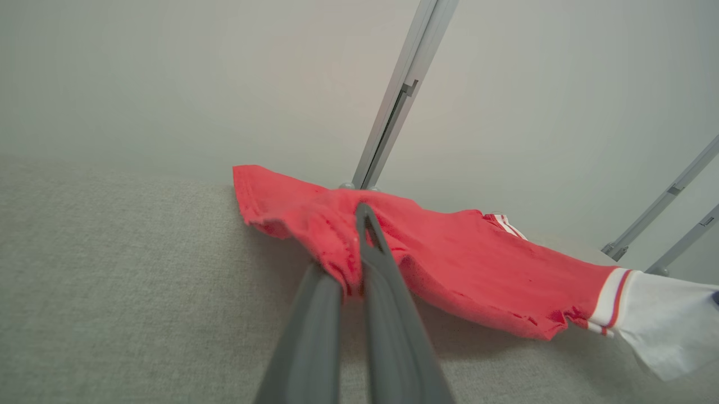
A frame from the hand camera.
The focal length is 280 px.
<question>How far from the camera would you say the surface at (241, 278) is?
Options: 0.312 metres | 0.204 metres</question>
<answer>0.204 metres</answer>
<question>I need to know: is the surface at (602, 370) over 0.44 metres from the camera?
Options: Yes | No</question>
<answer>No</answer>
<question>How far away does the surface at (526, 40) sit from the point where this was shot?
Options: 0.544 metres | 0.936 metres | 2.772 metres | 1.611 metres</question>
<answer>0.544 metres</answer>
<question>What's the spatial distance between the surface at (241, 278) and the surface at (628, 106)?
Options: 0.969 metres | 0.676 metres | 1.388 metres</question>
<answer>0.969 metres</answer>
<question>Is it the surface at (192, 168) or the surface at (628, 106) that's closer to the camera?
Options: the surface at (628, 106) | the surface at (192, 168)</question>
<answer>the surface at (192, 168)</answer>
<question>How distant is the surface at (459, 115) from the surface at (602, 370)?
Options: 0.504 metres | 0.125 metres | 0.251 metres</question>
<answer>0.504 metres</answer>
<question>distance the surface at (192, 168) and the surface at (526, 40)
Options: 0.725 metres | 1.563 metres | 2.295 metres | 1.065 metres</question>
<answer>0.725 metres</answer>
